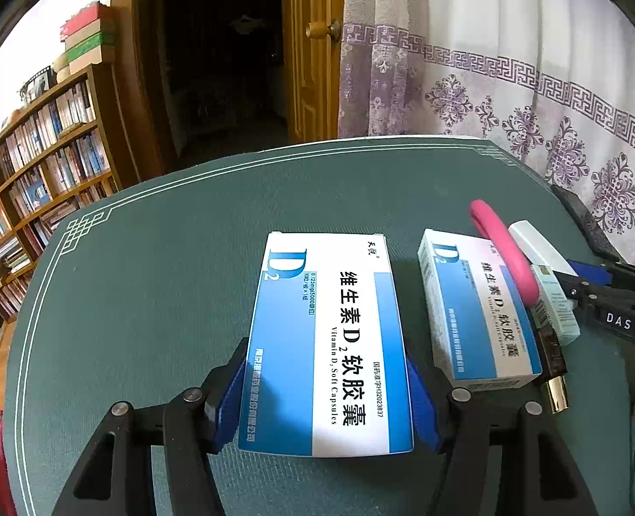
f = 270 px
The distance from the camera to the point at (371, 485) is 9 cm.
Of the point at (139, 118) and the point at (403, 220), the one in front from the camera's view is the point at (403, 220).
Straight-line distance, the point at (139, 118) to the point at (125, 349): 133 cm.
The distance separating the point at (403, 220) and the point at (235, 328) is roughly 16 cm.
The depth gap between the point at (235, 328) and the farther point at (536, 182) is 17 cm.
